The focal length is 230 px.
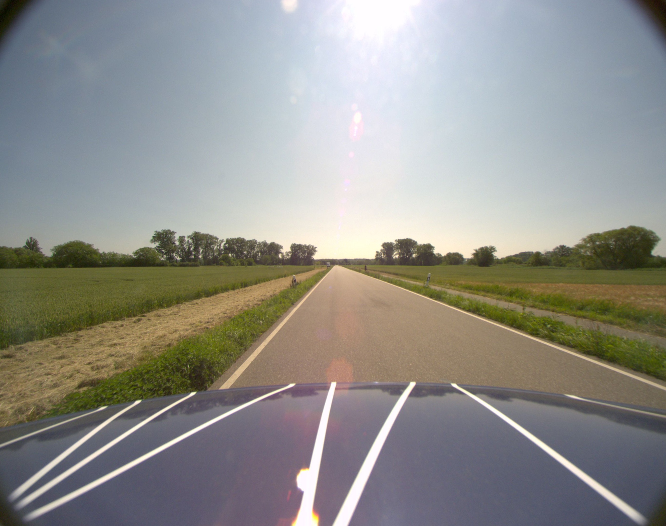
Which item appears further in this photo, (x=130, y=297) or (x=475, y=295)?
(x=475, y=295)

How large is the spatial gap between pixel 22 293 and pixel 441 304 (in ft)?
79.9

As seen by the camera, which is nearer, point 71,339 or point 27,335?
point 27,335

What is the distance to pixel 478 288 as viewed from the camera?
15.2 meters

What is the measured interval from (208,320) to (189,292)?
6.83m

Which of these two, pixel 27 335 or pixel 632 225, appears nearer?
pixel 27 335

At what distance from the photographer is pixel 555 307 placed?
966 centimetres

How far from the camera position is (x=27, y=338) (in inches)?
249

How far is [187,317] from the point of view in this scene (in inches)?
374

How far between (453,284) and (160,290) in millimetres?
21653

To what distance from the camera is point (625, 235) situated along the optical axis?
7828 centimetres

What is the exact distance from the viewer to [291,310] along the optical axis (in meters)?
8.57

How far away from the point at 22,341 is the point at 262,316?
6180mm

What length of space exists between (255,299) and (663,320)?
15774 mm

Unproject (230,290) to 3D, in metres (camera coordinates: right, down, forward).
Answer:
(-7.75, 1.88, 17.41)

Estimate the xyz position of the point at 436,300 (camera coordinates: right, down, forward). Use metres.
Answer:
(4.51, 1.52, 10.30)

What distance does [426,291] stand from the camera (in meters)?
12.1

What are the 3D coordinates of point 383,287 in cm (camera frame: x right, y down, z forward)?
(342, 151, 1620)

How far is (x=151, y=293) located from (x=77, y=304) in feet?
11.9

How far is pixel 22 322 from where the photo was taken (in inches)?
270

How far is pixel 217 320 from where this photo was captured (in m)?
8.51

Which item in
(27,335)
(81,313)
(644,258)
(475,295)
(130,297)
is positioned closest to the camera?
(27,335)

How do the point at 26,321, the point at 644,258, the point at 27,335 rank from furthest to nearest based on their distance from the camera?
1. the point at 644,258
2. the point at 26,321
3. the point at 27,335
